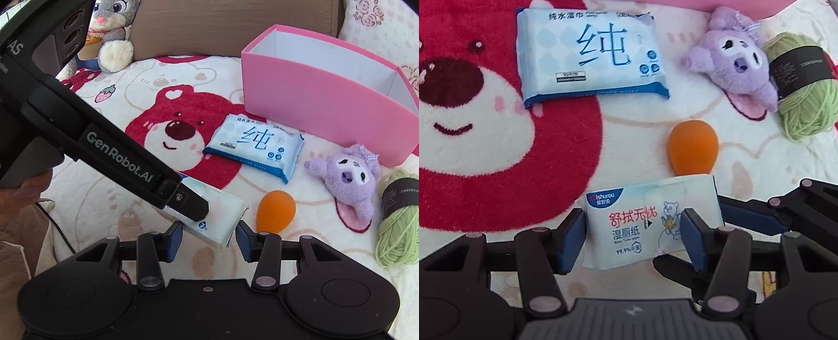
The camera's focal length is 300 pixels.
viewer distance to the purple plush located at (734,70) - 25.9 centimeters
viewer distance to the large wipes pack located at (591,55) - 21.6 centimeters
viewer distance to the bear-print blanket located at (426,179) - 16.7 centimeters
viewer distance to the point at (477,145) - 18.5 centimeters
viewer distance to the point at (420,177) - 16.5 centimeters
